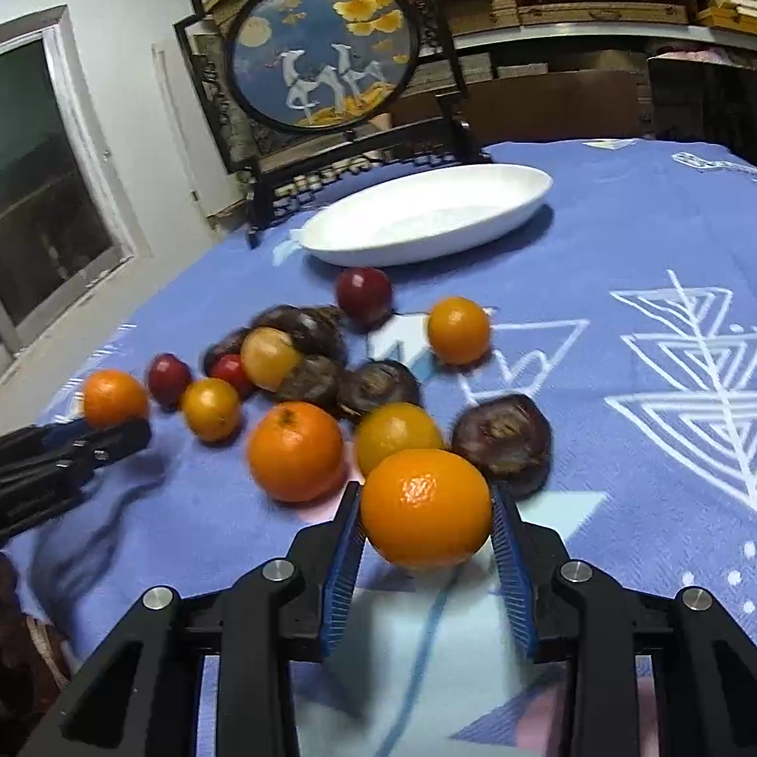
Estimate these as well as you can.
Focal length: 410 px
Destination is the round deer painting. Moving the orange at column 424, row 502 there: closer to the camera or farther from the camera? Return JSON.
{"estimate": "farther"}
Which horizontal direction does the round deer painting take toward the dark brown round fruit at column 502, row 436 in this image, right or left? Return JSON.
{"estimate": "right"}
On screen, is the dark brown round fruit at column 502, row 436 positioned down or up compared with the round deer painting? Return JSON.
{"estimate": "down"}
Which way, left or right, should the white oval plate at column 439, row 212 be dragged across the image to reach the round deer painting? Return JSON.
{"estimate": "left"}
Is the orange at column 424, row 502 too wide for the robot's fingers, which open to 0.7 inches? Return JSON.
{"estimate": true}
